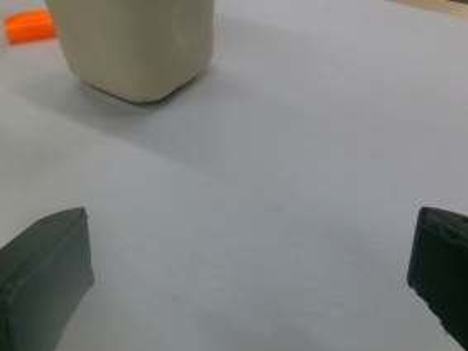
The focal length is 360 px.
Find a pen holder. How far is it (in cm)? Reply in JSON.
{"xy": [136, 43], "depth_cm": 19.4}
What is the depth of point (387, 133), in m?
0.212
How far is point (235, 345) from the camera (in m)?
0.130
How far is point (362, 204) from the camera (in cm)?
17.5
